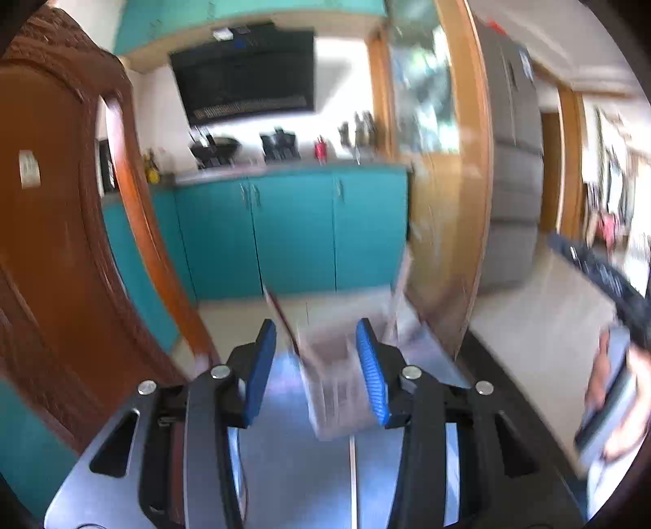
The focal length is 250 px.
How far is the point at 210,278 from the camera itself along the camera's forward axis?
4.400 ft

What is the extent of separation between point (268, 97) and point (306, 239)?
0.970 metres

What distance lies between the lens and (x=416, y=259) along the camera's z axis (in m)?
1.281

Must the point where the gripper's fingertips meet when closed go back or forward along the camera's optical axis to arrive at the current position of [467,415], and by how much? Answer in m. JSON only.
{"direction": "back", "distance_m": 0.072}

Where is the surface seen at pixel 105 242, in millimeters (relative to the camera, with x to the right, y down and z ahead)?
(-206, -20, 182)

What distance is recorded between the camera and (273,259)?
1.332 m

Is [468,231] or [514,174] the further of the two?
[514,174]

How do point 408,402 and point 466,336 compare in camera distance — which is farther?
point 466,336

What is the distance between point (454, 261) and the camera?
909 mm

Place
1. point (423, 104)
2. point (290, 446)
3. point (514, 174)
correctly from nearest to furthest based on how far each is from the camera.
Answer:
1. point (290, 446)
2. point (423, 104)
3. point (514, 174)

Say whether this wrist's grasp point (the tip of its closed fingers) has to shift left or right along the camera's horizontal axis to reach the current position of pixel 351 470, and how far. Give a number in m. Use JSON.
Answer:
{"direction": "right", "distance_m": 0.049}

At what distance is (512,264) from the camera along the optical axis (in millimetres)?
1283

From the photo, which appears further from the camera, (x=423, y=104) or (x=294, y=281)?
(x=294, y=281)

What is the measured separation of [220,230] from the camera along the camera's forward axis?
4.082 feet

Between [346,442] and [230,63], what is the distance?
1.729 metres

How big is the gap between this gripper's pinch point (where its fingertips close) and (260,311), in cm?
129.5

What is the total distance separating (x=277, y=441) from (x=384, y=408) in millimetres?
317

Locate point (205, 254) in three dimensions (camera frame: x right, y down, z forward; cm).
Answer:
(-60.4, -4.3, 128.6)

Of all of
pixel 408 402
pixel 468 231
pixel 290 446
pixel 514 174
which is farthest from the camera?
pixel 514 174

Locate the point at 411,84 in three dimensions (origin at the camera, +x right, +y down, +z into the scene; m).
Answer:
(0.520, -0.960, 1.015)

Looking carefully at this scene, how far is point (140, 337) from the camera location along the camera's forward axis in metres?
0.207

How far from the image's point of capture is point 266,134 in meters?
1.285

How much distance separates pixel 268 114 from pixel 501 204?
1589 millimetres

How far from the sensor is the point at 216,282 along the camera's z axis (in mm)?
1355

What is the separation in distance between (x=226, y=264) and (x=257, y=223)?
29.5 centimetres

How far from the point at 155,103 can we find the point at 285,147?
1.176 meters

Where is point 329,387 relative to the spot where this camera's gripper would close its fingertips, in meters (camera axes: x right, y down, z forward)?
(0.017, 0.105, 0.125)
